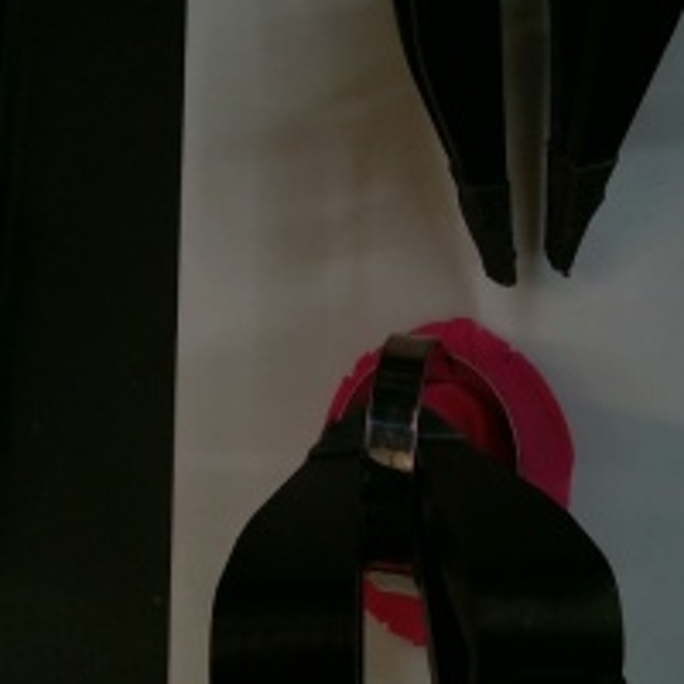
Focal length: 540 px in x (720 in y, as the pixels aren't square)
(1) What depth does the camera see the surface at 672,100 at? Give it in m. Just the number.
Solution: 0.189
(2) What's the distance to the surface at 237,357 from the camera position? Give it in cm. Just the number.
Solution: 21.4
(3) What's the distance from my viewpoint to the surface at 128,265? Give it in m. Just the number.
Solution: 0.229
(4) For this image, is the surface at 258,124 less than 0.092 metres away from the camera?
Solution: No.
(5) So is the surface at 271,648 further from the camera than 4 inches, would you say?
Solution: No.
